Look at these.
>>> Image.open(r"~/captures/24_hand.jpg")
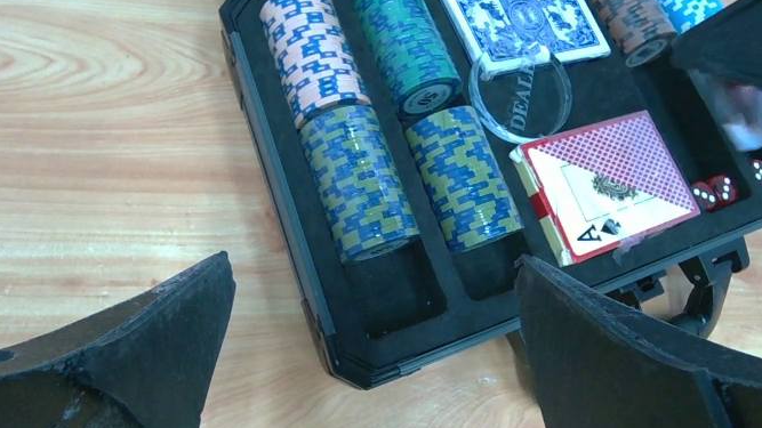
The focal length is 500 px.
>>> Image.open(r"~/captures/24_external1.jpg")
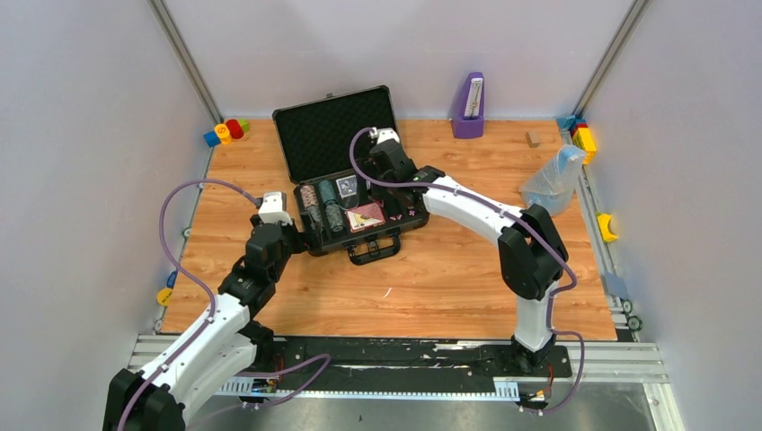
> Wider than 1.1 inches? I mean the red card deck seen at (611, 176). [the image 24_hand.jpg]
yes
